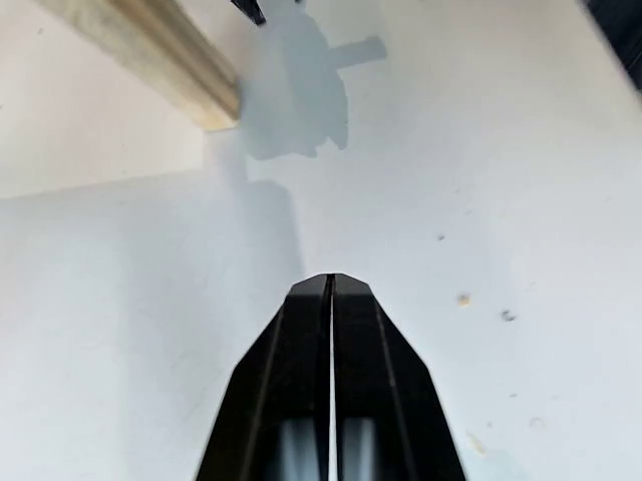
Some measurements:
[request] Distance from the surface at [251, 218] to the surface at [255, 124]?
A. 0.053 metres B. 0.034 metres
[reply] A
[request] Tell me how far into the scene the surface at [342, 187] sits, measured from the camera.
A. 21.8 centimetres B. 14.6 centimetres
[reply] B
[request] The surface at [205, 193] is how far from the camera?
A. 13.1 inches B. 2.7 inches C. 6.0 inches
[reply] C
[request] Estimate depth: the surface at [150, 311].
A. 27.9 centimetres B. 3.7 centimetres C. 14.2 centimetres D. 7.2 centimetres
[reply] C
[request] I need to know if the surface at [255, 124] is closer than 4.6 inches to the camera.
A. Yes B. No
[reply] B
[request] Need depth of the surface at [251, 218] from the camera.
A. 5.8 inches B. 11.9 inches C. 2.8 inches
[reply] A
